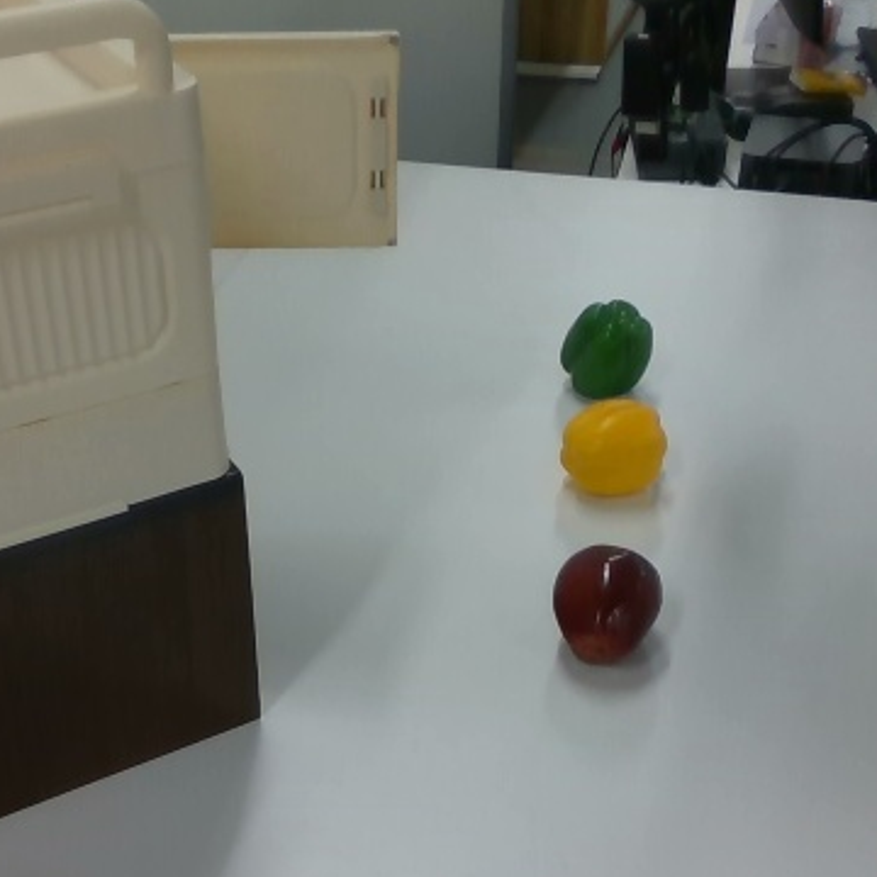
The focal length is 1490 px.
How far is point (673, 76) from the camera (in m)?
1.12
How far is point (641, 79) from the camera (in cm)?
109.8
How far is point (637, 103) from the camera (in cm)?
111.4
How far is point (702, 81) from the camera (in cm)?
119.7
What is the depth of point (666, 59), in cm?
112.2
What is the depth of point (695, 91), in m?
1.21
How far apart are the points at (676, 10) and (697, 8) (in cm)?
5.2
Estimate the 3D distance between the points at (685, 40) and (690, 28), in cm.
0.9
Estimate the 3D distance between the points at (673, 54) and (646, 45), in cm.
4.6
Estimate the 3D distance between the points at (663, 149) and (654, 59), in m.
0.08
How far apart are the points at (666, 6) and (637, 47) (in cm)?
3.8
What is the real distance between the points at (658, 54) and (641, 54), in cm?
1.2
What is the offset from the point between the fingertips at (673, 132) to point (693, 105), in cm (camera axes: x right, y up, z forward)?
2.2, 2.9, 2.4
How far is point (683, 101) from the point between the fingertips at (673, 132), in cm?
4.4
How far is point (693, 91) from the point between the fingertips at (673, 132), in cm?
4.6
